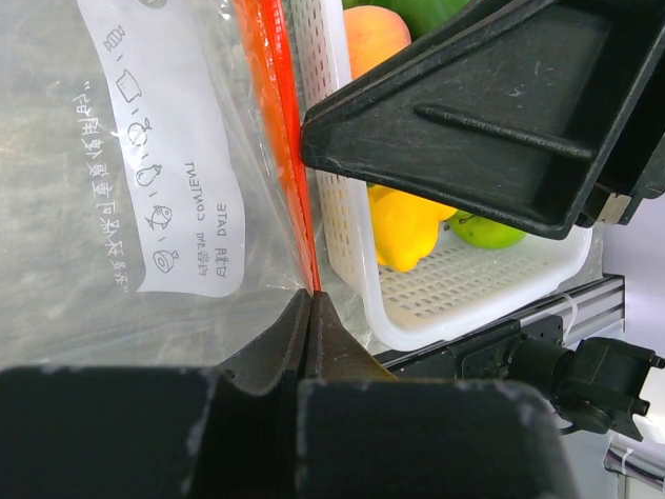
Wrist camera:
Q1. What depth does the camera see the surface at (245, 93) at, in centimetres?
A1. 30.3 cm

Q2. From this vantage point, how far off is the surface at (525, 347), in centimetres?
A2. 46.7 cm

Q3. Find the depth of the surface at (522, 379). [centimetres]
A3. 45.2 cm

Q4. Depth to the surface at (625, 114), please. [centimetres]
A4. 10.1 cm

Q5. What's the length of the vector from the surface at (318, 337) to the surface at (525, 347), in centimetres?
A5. 44.0 cm

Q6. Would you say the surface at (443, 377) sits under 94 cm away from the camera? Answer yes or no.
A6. yes

